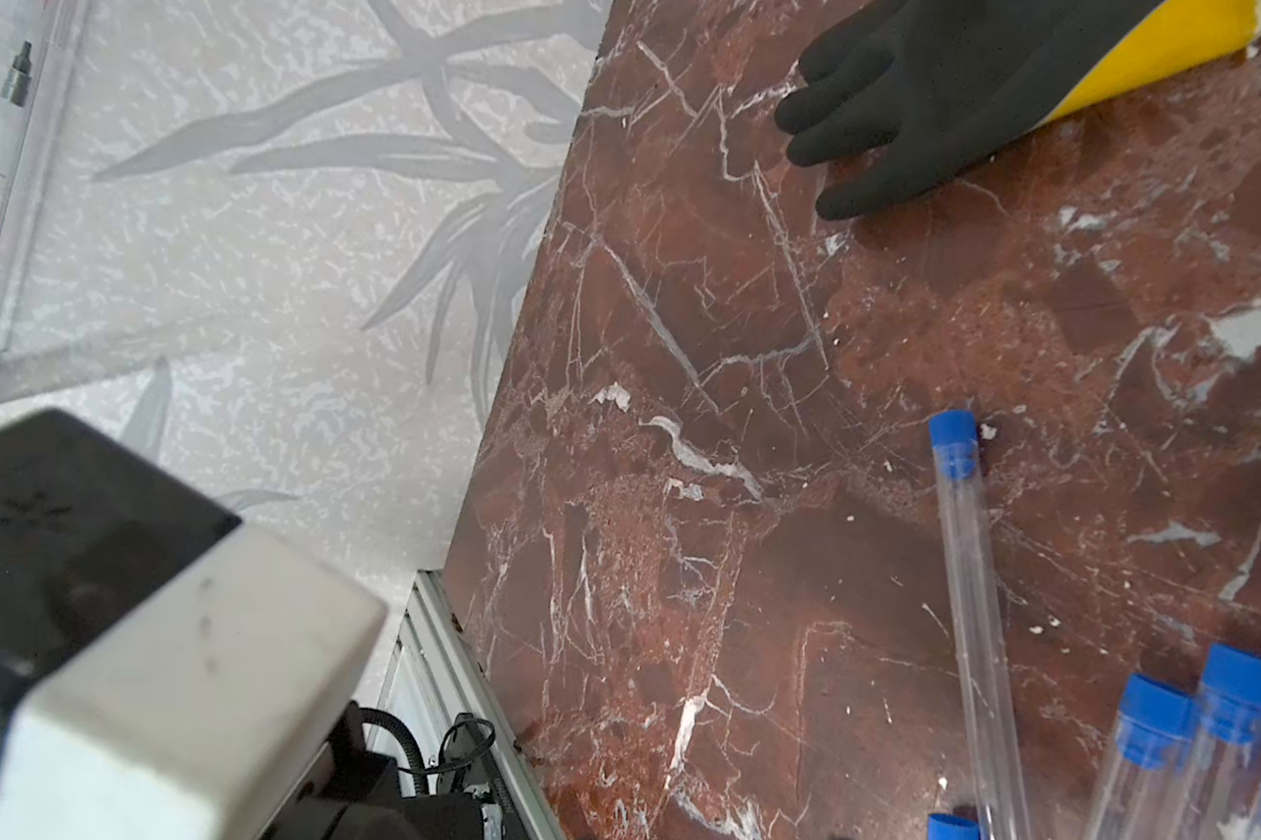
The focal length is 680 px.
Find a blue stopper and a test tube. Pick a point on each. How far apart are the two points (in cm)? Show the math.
Blue stopper: at (1241, 691), depth ≈ 16.2 cm
Test tube: at (953, 428), depth ≈ 23.7 cm
Offset in the image plane ≈ 7.7 cm
Depth offset = 23.7 − 16.2 = 7.5 cm
Distance = √(offset in the image plane² + depth offset²) = √(7.7² + 7.5²) = 10.7 cm
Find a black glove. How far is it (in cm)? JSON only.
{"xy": [933, 77], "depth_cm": 25.5}
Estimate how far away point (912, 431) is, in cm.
26.4
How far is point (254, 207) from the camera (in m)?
0.544
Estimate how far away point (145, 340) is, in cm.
53.4
